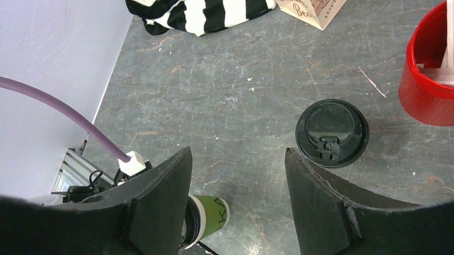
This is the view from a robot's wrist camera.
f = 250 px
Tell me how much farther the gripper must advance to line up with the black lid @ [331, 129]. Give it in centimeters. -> Estimated 10.9 centimeters.
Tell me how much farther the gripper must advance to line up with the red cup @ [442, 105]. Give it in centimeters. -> Estimated 10.4 centimeters.
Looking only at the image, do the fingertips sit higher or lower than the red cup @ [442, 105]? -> In the image, the fingertips appear lower than the red cup @ [442, 105].
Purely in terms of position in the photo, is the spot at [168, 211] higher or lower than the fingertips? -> In the photo, the spot at [168, 211] appears lower than the fingertips.
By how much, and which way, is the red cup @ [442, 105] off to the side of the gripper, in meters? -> Something like 0.223 meters to the right.
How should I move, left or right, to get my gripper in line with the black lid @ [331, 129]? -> From what I can see, right.
